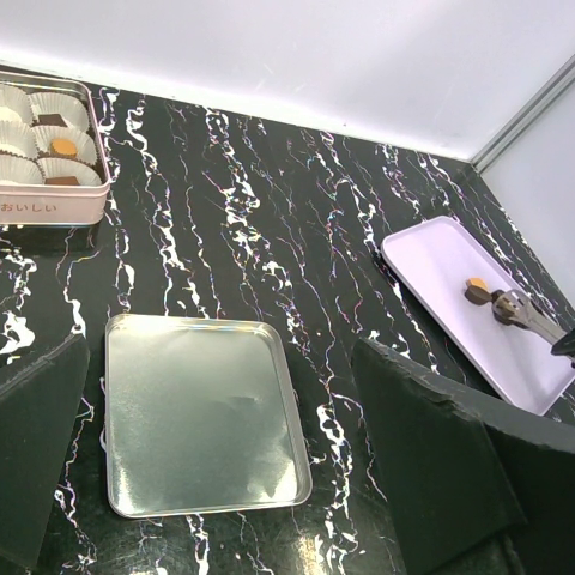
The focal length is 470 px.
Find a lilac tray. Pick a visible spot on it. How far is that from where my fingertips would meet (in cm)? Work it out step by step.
Where the fingertips would meet: at (219, 352), depth ≈ 14.9 cm
Lilac tray: at (433, 254), depth ≈ 72.0 cm
Ahead = object depth - fingertip depth = 72.0 - 14.9 = 57.1 cm
Right of the fingertips ≈ 32.3 cm
Down from the fingertips ≈ -7.7 cm
Straight-line distance = √(ahead² + right² + down²) = √(57.1² + 32.3² + (-7.7)²) = 66.1 cm
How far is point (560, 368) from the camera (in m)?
0.671
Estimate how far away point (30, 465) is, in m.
0.107
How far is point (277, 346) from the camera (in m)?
0.510
